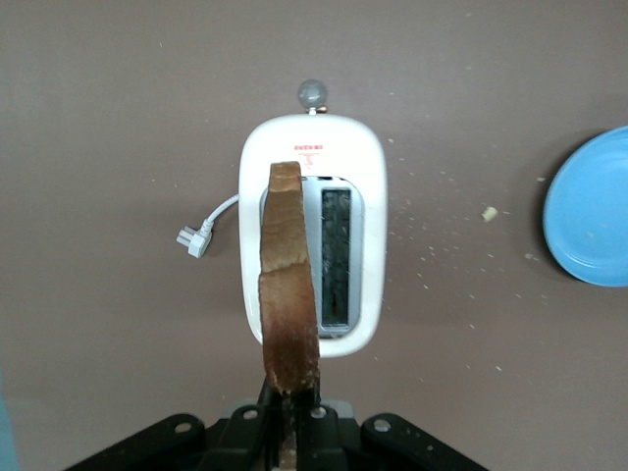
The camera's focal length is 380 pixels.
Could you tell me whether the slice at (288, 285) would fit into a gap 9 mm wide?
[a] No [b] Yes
[a]
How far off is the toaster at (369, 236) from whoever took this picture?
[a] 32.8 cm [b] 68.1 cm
[a]
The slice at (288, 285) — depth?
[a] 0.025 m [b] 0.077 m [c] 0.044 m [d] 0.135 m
[d]
